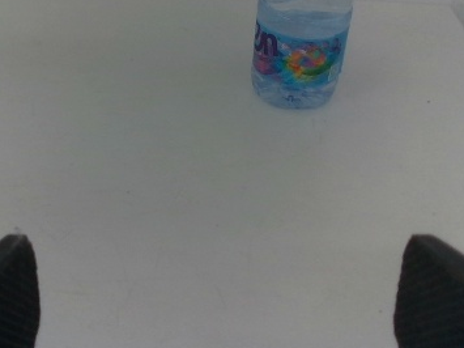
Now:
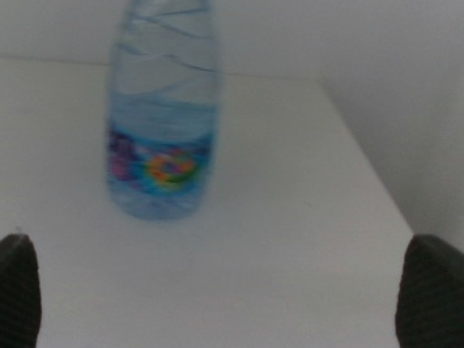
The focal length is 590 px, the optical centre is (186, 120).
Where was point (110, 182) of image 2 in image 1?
[255, 78]
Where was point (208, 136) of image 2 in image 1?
[341, 36]
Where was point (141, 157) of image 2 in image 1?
[282, 53]
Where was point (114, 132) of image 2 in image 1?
[260, 33]
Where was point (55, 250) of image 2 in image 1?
[214, 125]
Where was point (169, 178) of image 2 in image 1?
[305, 71]
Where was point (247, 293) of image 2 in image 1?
[369, 165]
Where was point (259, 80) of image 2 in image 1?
[390, 4]
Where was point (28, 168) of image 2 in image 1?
[189, 68]
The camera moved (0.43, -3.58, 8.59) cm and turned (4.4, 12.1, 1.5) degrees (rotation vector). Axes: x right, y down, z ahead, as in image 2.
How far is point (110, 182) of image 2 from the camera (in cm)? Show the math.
Match in image 1: (255, 78)
Lens distortion: small
Corrected for the turn = (255, 78) rotated by (-4.4, -12.1, -1.5) degrees = (129, 123)
Disparity in y = 123 - 182 = -59 px
Pixels from centre = 123 - 120 = 3 px
Depth = (focal length · move down - pixels from centre · move ahead) / disparity = (590 · (-3.58) - 3 · 8.59) / (-59) = (-2112.2 - 25.77) / (-59) = -2137.97 / (-59) = 36.2 cm
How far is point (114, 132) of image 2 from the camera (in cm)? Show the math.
Match in image 1: (260, 33)
Lens distortion: small
Corrected for the turn = (260, 33) rotated by (-4.4, -12.1, -1.5) degrees = (133, 79)
Disparity in y = 79 - 132 = -53 px
Pixels from centre = 79 - 120 = -41 px
Depth = (focal length · move down - pixels from centre · move ahead) / disparity = (590 · (-3.58) - (-41) · 8.59) / (-53) = (-2112.2 - (-352.19)) / (-53) = -1760.01 / (-53) = 33.2 cm
